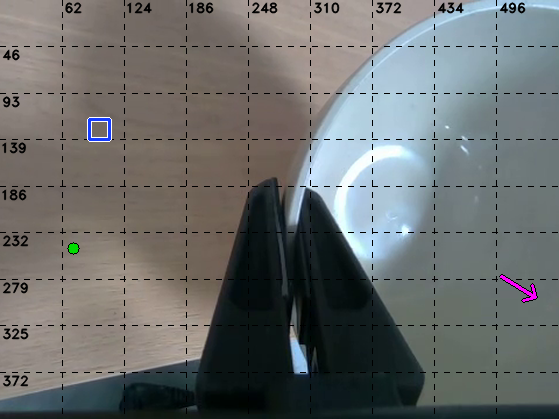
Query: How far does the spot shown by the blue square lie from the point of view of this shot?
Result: 5.3 inches
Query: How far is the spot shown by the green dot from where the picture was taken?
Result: 4.7 inches
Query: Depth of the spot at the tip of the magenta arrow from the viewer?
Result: 7.2 inches
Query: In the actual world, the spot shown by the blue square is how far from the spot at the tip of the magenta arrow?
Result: 8.0 inches
